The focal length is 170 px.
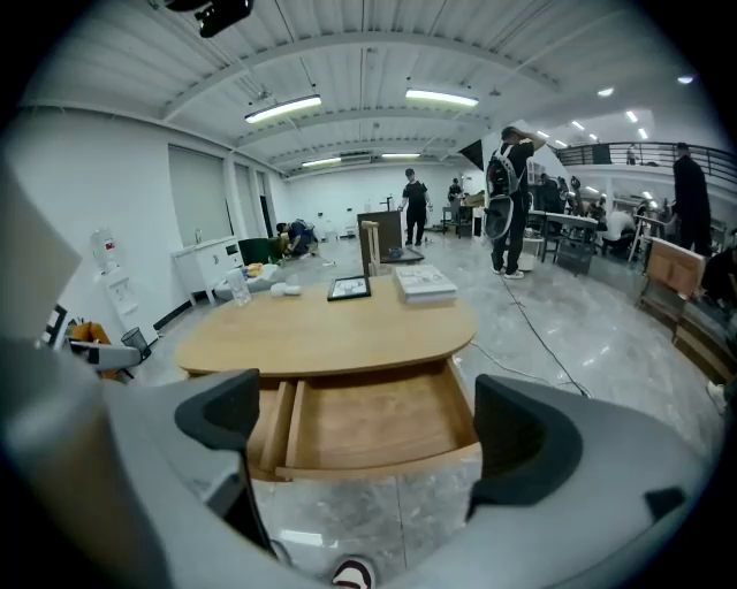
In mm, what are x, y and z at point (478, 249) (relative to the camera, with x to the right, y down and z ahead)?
(2193, -815, 3028)

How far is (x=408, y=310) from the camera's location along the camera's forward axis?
1.605 feet

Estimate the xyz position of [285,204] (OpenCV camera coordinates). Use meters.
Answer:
(-2.744, -2.911, 5.200)

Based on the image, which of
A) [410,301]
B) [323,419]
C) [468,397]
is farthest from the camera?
[410,301]

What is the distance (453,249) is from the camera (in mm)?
3170

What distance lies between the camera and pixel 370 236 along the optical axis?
139.0cm

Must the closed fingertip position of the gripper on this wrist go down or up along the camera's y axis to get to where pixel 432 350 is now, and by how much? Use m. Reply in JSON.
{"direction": "down", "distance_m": 0.070}

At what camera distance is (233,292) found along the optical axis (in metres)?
0.61

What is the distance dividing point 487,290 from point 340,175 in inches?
218.25

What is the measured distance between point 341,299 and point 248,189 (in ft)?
16.24

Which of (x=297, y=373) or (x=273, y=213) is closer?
(x=297, y=373)

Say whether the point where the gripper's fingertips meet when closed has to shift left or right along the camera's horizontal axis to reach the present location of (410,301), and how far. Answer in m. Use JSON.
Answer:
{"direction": "right", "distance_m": 0.139}

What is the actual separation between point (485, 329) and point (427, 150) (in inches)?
229.81

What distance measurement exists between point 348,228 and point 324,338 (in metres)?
5.75

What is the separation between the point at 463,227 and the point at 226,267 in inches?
217.45

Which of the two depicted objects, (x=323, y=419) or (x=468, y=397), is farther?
(x=323, y=419)

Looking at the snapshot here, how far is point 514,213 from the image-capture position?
135.2cm

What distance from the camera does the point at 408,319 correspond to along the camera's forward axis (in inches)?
17.61

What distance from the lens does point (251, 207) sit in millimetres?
3804

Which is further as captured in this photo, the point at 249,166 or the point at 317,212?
the point at 317,212

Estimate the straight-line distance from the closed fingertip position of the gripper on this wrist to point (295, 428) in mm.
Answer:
273

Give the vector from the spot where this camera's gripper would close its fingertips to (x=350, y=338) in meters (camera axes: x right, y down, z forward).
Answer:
(-0.031, 0.061, 0.294)

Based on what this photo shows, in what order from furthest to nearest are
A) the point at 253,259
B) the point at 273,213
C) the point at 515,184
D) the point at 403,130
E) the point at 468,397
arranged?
the point at 273,213 → the point at 403,130 → the point at 253,259 → the point at 515,184 → the point at 468,397

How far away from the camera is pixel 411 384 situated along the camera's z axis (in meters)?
0.38

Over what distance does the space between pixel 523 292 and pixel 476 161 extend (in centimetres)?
522.3

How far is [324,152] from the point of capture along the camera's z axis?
400.0cm

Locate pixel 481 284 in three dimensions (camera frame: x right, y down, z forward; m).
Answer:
(1.179, -0.059, 1.592)
